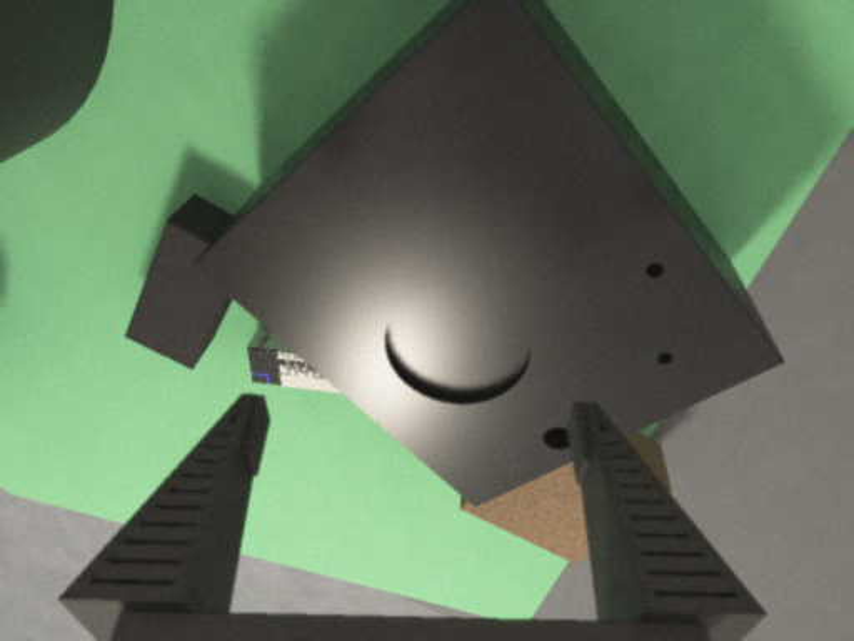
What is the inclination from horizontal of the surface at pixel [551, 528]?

0°

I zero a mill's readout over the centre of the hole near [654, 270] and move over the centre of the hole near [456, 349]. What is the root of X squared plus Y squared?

6 cm

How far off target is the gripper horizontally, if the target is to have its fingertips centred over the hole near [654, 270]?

6 cm

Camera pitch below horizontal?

54°

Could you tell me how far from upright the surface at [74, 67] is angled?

0°

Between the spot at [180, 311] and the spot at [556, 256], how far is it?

15 cm

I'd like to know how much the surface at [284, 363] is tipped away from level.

1°

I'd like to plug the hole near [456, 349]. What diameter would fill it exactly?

4 cm

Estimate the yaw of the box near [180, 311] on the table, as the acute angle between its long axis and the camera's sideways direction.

60°

